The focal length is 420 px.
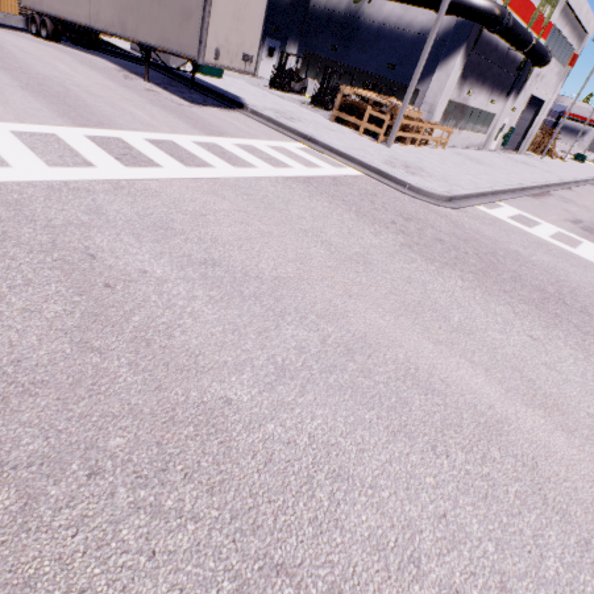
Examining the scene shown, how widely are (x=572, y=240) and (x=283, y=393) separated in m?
14.1

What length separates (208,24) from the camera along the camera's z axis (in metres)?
13.4

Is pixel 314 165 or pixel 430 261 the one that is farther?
pixel 314 165

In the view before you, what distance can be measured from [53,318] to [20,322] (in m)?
0.28

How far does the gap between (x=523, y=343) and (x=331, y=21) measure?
86.4ft

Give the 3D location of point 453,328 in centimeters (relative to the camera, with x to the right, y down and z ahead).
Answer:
(236, 47, 644)

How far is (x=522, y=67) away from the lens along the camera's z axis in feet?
95.2

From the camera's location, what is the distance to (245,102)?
1750 centimetres

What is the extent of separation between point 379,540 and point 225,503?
1.19m

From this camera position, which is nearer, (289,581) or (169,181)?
(289,581)

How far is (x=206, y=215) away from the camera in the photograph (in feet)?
23.8

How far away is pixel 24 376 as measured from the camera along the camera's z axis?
3443 mm

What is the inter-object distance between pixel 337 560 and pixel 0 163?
7322 millimetres

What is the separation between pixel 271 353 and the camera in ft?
15.3

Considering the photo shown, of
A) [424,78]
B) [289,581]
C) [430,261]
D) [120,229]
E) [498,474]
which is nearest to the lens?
[289,581]

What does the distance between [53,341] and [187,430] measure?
1551 mm

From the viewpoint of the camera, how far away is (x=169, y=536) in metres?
2.78

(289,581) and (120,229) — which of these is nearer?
(289,581)

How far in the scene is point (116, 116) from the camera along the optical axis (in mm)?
10851

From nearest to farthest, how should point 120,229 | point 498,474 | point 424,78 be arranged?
point 498,474 → point 120,229 → point 424,78

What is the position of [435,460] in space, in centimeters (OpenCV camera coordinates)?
(131, 154, 407)

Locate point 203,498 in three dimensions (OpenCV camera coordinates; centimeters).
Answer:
(-68, 145, 306)

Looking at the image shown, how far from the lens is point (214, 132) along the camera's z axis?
12510mm
